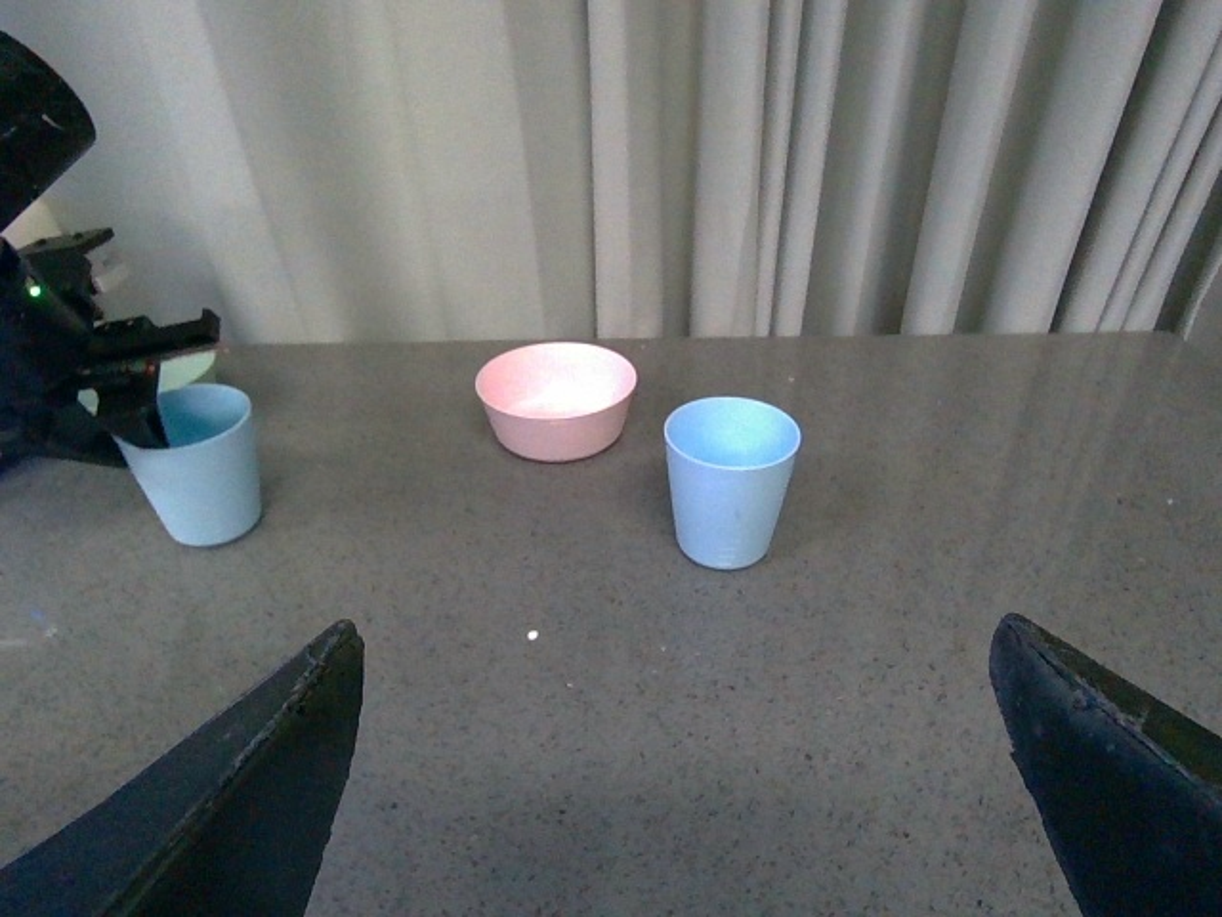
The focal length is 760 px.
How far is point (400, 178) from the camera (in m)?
0.668
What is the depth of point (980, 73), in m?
0.600
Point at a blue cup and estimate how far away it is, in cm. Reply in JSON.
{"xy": [732, 447], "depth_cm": 47.8}
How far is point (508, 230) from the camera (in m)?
0.680
